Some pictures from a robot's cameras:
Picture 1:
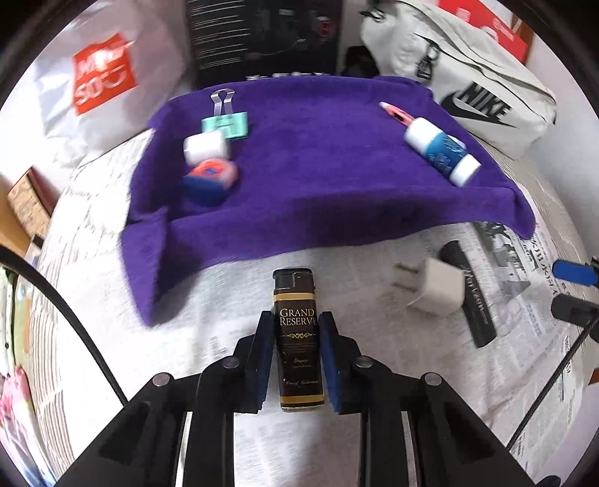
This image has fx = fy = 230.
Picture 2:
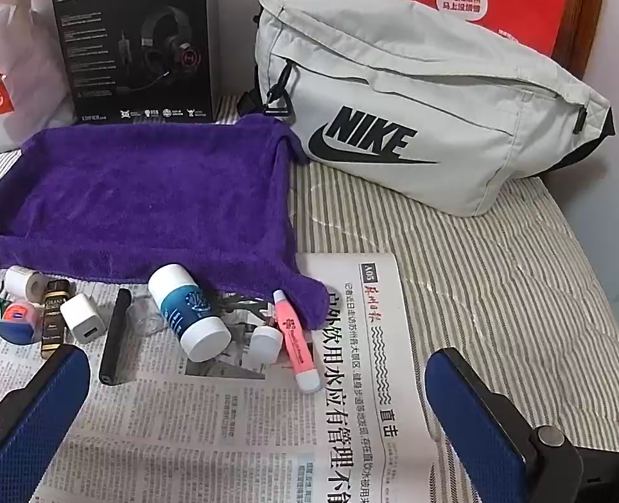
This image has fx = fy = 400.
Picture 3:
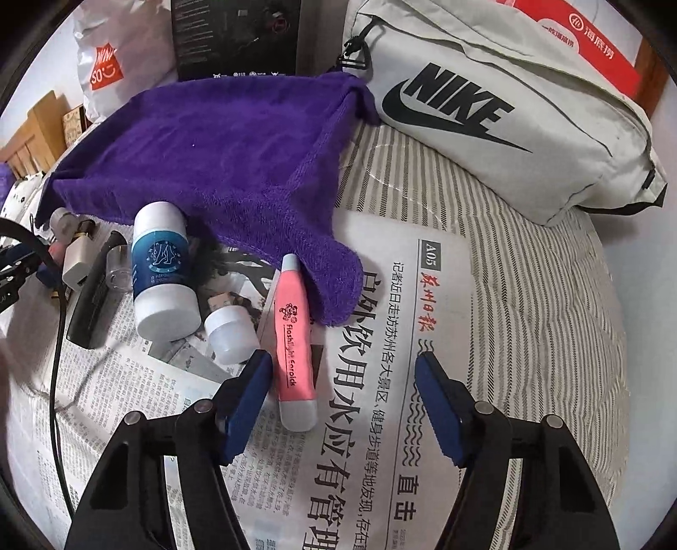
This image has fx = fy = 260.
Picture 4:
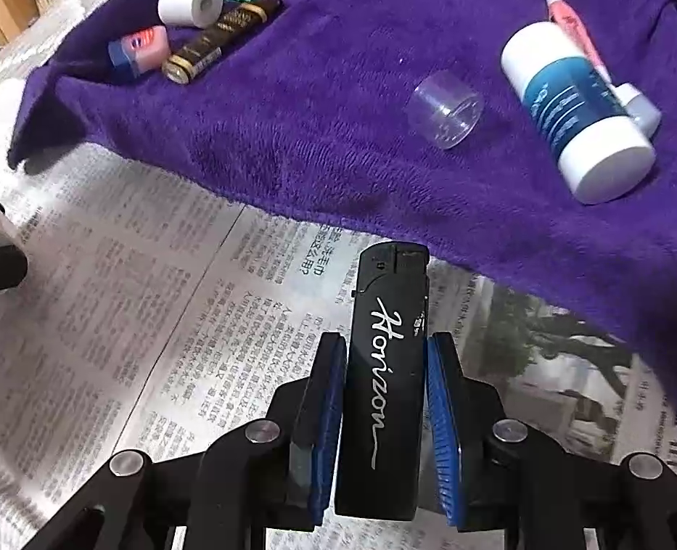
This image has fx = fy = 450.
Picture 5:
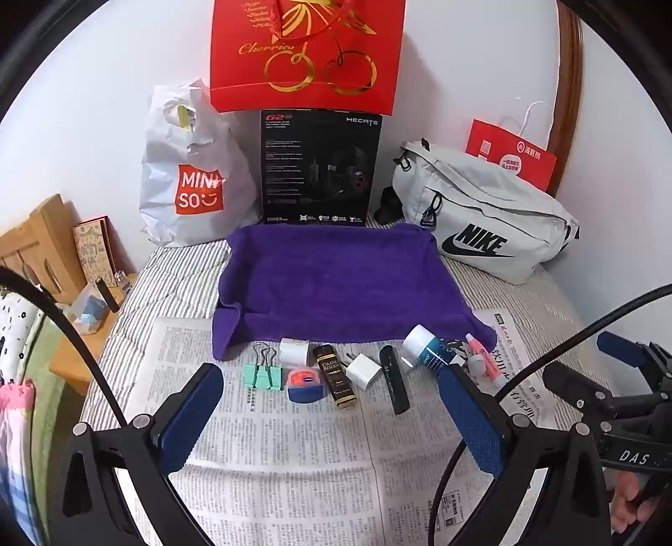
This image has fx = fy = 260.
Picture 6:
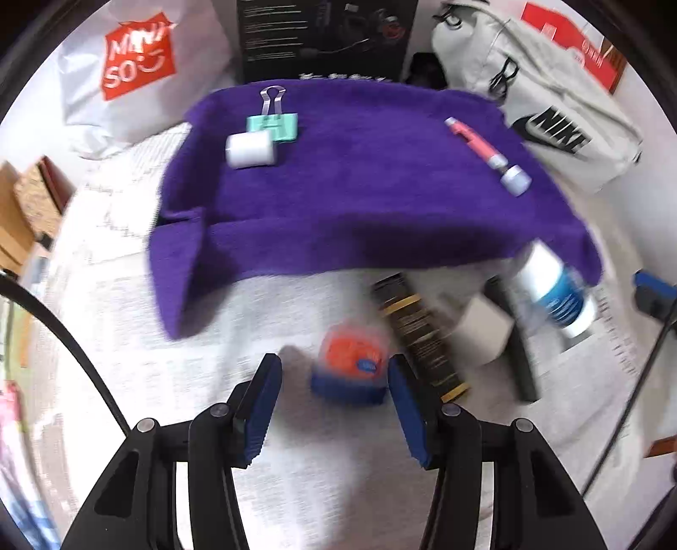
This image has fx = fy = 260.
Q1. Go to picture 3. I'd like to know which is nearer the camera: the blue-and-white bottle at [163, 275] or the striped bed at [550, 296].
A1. The blue-and-white bottle.

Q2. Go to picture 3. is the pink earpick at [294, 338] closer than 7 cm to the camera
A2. Nope.

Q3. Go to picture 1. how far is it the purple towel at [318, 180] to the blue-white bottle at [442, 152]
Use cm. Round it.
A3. 12 cm.

